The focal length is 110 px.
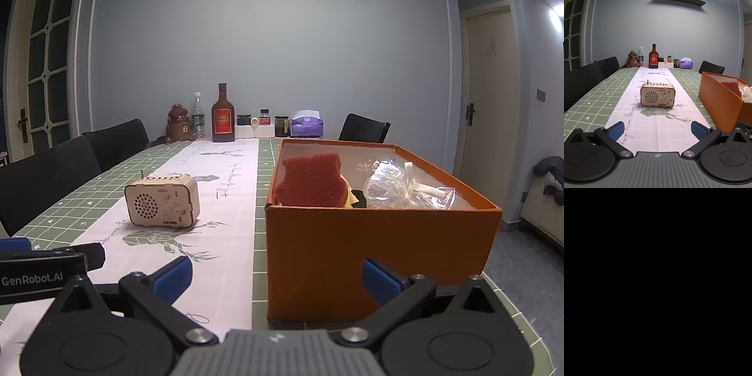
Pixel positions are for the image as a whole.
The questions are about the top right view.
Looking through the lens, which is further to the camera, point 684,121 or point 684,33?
point 684,33

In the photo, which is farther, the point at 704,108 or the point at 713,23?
the point at 713,23

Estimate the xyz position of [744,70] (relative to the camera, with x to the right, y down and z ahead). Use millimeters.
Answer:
(2248, -636, 2095)

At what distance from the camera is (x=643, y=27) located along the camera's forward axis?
1.060 metres

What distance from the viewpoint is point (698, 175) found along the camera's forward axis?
0.040 m

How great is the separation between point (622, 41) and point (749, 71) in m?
2.779

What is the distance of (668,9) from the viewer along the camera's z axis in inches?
38.59

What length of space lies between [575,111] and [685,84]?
1.940 feet

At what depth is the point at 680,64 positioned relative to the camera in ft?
3.842

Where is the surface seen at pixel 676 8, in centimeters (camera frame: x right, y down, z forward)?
(21.7, -101.9, 97.8)

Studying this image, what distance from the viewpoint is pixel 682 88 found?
0.578 meters

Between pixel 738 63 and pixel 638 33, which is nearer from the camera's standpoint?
pixel 638 33

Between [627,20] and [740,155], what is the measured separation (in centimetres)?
137.7

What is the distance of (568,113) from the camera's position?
289 mm

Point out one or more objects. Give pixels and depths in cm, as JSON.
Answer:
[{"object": "wooden radio", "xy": [658, 94], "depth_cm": 36.1}, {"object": "bench", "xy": [577, 83], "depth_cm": 42.2}]

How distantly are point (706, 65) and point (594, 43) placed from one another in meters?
1.337

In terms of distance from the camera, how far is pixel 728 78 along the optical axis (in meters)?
0.442

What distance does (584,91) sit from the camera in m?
0.459
